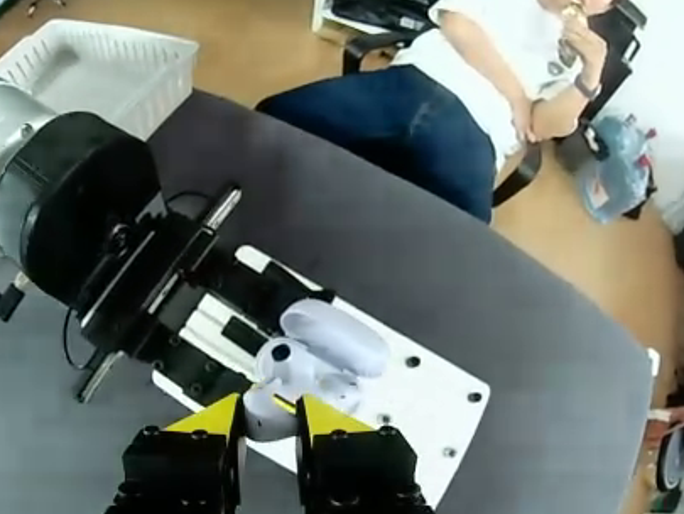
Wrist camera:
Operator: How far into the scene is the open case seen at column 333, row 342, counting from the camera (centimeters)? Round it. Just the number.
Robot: 14
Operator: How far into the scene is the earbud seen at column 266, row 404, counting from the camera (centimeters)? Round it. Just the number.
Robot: 10
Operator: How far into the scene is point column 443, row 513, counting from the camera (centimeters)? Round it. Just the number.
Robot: 28
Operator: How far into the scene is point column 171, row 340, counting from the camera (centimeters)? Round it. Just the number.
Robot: 14
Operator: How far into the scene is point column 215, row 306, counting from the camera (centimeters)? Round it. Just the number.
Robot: 31
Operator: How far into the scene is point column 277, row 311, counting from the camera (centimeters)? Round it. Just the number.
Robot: 16
